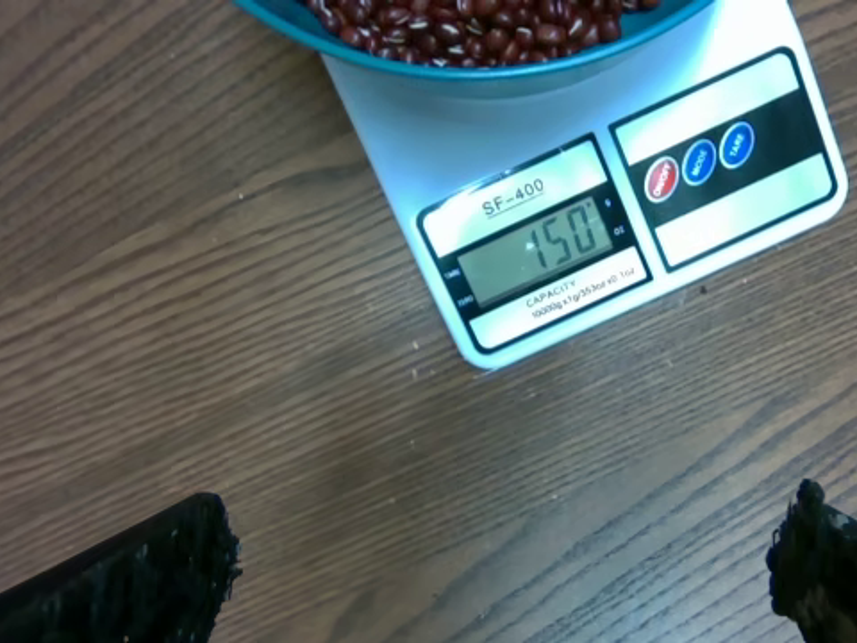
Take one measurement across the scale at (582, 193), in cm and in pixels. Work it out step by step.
Real size: about 15.2 cm
Edges: (399, 220), (802, 41)
Size in the image = sqrt((802 - 399)^2 + (220 - 41)^2) = 441 px
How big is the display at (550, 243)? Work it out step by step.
Real size: about 5.2 cm
Edges: (468, 280), (602, 221)
Size in the image = sqrt((602 - 468)^2 + (280 - 221)^2) = 146 px
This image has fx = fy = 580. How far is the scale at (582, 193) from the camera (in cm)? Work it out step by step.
Distance = focal length * real size / size in the image = 580 * 15.2 / 441 = 20.0 cm
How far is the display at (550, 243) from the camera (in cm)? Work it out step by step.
Distance = focal length * real size / size in the image = 580 * 5.2 / 146 = 20.7 cm
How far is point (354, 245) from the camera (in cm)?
22.2
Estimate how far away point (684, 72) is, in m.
0.20
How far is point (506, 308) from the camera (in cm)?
20.8
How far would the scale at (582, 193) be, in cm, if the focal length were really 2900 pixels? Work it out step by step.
Distance = focal length * real size / size in the image = 2900 * 15.2 / 441 = 100.0 cm
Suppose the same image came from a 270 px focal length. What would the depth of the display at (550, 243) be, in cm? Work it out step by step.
Distance = focal length * real size / size in the image = 270 * 5.2 / 146 = 9.6 cm
